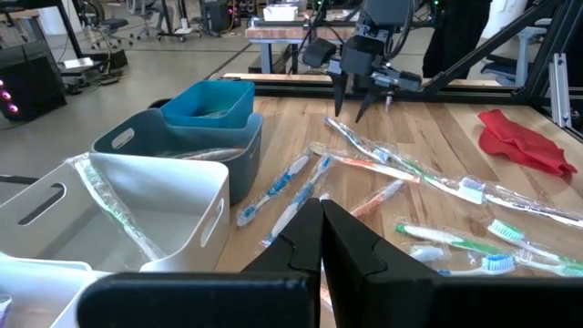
For my depth test, please say which of point [348, 141] and point [124, 180] is the farther object. Answer: Point [348, 141]
Distance of point [291, 30] relative to point [288, 128]? Answer: Roughly 122.0 cm
distance from camera to point [148, 195]? Answer: Roughly 36.4 cm
How far does point [519, 57] lie from the point of view of this shot? Answer: Roughly 181.1 cm
depth of point [288, 128] Answer: Roughly 57.8 cm
